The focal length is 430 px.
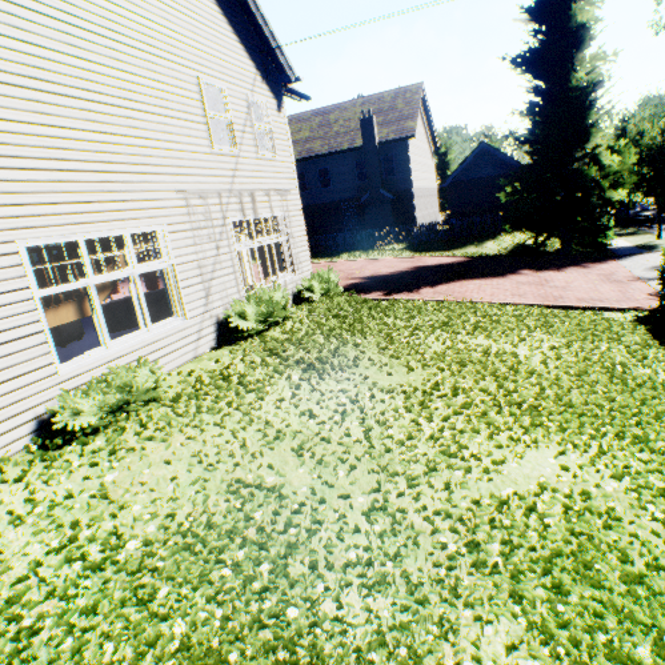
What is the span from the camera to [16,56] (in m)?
6.24

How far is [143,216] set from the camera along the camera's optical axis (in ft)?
27.0

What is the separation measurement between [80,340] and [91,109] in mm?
7530

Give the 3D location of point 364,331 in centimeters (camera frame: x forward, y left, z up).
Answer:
(1058, -82, 6)

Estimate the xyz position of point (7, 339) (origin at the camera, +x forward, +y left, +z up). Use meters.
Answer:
(6.15, 4.46, -0.07)

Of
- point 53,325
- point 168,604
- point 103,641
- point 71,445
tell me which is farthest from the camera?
point 53,325

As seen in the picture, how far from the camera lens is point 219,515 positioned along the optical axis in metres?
5.00

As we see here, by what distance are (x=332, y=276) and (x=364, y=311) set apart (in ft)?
10.4

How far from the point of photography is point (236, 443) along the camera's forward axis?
6291mm

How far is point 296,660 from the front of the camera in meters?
3.46

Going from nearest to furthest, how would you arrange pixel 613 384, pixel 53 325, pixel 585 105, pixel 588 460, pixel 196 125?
1. pixel 588 460
2. pixel 53 325
3. pixel 613 384
4. pixel 196 125
5. pixel 585 105

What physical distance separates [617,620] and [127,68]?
1054cm

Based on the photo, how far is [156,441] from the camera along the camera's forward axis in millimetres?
6181

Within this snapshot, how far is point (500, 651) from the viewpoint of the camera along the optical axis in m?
3.44

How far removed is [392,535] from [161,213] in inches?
288

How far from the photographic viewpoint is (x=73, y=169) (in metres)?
7.01

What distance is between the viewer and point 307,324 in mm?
10607

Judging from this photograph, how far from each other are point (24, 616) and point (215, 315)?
264 inches

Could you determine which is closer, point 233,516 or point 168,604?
point 168,604

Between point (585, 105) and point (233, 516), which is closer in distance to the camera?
point (233, 516)

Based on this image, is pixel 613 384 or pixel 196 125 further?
pixel 196 125

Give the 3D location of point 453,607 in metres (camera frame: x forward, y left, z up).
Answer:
(3.75, -1.05, -2.35)

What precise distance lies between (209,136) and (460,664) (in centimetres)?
1051
